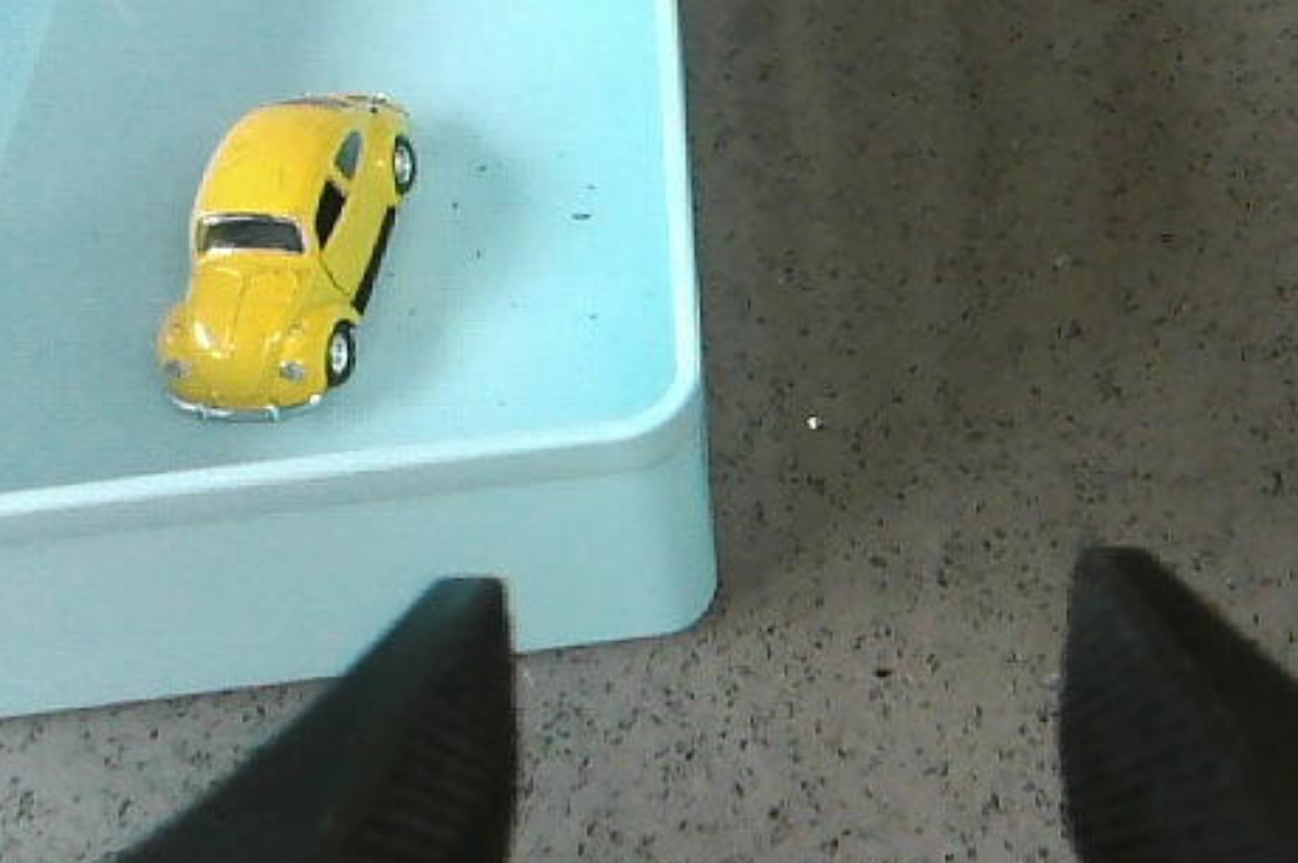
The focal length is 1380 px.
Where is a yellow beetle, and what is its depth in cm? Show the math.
Position in the image: (300, 193)
Endpoints: (231, 415), (336, 93)
Apparent span = √((336 − 231)² + (415 − 93)²) = 339 px
Physical span ≈ 9.6 cm
Depth = focal length × physical span / apparent span = 1380 × 9.6 / 339 = 39.1 cm
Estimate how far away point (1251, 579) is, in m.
0.329
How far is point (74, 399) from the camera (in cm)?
38.1
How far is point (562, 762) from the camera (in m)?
0.312
